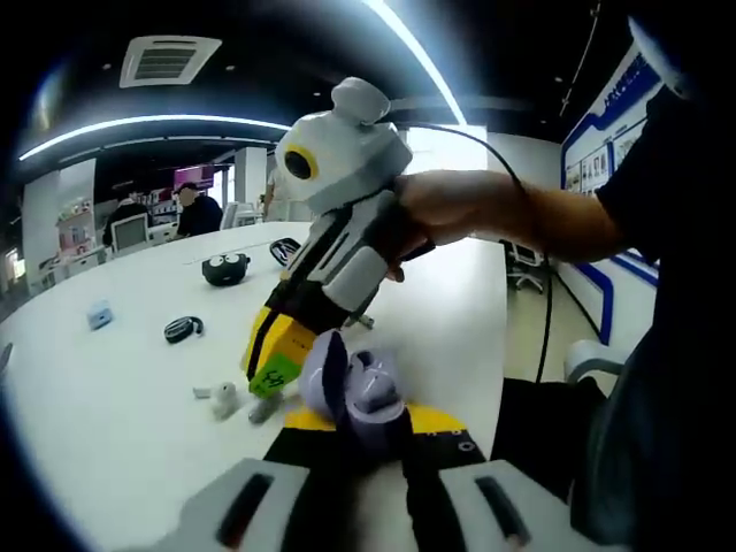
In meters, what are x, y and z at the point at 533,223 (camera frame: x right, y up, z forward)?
(0.137, 0.057, 0.171)

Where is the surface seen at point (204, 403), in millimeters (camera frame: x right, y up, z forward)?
(-104, -69, 110)

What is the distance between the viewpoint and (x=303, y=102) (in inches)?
123.44

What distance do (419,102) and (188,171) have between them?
3680 mm

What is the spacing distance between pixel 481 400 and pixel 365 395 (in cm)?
8.7

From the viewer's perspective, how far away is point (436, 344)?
0.189 m

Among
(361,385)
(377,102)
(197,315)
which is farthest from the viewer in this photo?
(197,315)

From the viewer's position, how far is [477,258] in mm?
485

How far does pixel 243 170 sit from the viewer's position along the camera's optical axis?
16.480ft

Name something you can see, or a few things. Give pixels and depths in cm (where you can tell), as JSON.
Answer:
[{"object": "white table", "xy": [104, 380]}, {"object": "open black case", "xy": [293, 250]}, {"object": "white earbud", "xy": [224, 399], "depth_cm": 10.7}, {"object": "open purple earbud case", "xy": [360, 389], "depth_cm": 8.8}]

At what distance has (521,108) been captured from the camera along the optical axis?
255.5cm

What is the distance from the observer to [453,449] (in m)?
0.067

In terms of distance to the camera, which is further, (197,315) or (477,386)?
(197,315)

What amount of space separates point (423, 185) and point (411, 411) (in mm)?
129

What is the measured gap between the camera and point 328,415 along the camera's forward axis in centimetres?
8.1

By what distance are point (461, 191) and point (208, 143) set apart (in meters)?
6.272

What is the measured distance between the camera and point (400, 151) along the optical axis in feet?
0.440

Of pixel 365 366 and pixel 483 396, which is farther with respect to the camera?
pixel 483 396
